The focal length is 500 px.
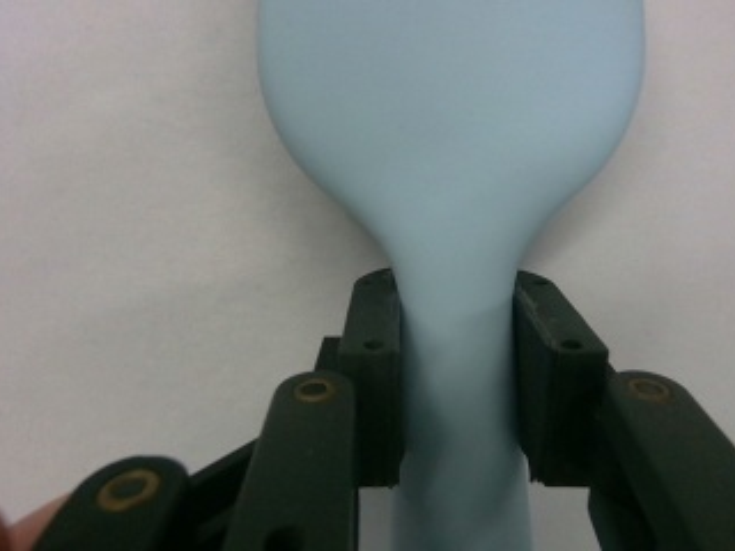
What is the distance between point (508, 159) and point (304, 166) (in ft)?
0.114

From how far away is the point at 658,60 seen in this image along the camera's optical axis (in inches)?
4.91

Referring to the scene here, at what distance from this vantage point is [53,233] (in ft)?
0.411

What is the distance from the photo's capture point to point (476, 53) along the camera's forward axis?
78 mm

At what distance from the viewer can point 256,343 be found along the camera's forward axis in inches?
4.77

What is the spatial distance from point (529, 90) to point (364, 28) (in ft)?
0.094

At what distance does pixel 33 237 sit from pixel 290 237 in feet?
0.200

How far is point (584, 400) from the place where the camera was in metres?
0.070

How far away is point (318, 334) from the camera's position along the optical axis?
121 mm

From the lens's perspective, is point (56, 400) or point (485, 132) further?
point (56, 400)

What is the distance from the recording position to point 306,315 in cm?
12.1

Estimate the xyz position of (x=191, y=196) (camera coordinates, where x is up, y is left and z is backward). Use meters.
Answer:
(0.019, 0.042, -0.125)

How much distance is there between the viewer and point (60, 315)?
0.404 feet

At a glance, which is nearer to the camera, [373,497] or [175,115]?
[373,497]

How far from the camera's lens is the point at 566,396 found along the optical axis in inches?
2.77

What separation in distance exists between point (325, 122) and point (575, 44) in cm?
4.2

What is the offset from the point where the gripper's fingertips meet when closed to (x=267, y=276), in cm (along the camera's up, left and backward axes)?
(0.7, 4.3, -1.0)

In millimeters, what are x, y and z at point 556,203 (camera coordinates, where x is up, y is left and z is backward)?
(13, -34, -86)

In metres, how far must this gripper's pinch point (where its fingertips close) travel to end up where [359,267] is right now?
0.025

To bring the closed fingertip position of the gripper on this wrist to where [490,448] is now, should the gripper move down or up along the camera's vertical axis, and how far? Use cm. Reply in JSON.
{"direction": "down", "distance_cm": 2.2}

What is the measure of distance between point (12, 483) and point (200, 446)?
4.3 centimetres

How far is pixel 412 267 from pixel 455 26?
4.0 centimetres

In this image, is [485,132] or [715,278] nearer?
[485,132]

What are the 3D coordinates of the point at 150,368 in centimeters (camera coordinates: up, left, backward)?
(-2.2, 5.1, -12.1)

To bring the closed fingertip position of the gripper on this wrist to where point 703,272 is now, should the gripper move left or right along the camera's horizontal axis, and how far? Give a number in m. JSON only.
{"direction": "right", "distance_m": 0.066}
